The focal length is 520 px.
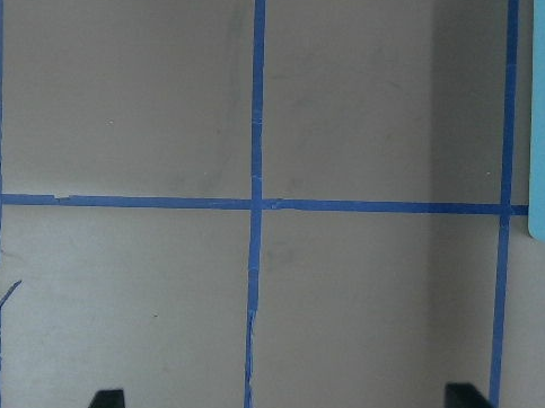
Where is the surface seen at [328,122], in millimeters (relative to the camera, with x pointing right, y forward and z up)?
(53, 501, 77)

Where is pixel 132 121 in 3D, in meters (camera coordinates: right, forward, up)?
(-0.132, 0.489, 0.078)

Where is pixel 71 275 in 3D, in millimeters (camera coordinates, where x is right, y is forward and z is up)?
(-192, 492, -69)

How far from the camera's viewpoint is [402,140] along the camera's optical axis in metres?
0.506

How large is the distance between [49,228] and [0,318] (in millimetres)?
100

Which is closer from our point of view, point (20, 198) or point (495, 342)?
point (20, 198)

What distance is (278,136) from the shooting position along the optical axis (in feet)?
1.635

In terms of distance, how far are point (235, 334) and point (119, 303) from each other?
0.116 metres

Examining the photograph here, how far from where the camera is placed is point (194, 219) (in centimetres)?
49.7

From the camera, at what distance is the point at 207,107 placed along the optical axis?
1.616ft

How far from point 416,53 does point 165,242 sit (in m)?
0.298

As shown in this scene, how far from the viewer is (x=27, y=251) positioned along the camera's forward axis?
488 mm

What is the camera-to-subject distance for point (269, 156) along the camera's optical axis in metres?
0.499

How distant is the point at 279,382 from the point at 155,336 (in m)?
0.128

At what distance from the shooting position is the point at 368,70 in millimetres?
501

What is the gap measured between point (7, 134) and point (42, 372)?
23.1 centimetres

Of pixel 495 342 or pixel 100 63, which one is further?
pixel 495 342

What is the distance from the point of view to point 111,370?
0.499 metres

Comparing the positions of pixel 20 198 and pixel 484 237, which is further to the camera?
pixel 484 237

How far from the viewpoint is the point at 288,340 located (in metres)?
0.508

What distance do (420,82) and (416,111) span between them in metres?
0.027
